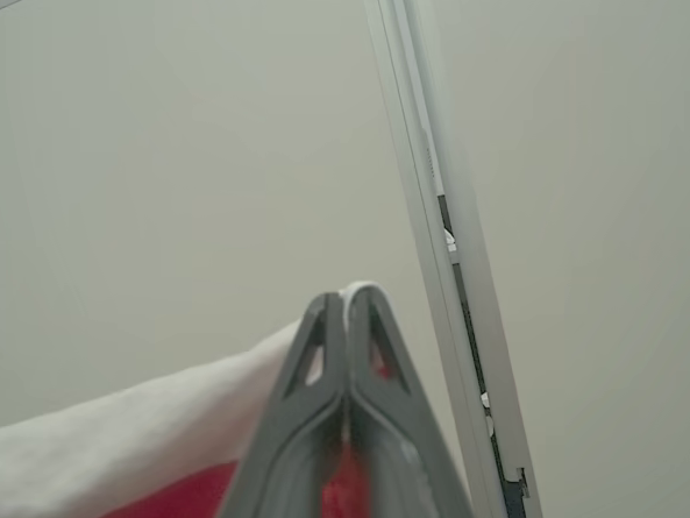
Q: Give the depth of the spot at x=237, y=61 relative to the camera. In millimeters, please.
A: The estimated depth of the spot at x=237, y=61 from the camera is 761 mm.
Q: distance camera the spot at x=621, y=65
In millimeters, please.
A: The camera is separated from the spot at x=621, y=65 by 641 mm.
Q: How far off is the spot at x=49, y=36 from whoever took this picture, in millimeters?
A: The scene depth at the spot at x=49, y=36 is 835 mm.
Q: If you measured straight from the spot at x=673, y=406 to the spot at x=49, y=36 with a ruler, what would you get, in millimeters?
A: The spot at x=673, y=406 and the spot at x=49, y=36 are 953 mm apart.
